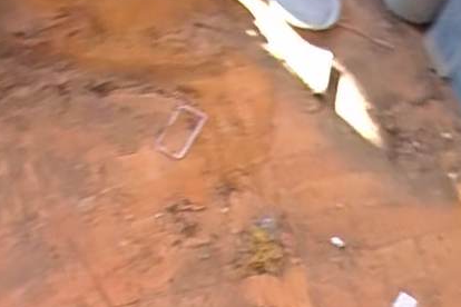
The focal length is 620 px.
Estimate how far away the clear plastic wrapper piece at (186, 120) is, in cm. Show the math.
Opposite edges: (195, 107), (165, 156)
True size ≈ 15.4 cm
Size in the image = √((195 − 165)² + (156 − 107)²) = 57 px
Distance = focal length × true size / size in the image = 620 × 15.4 / 57 = 167.5 cm
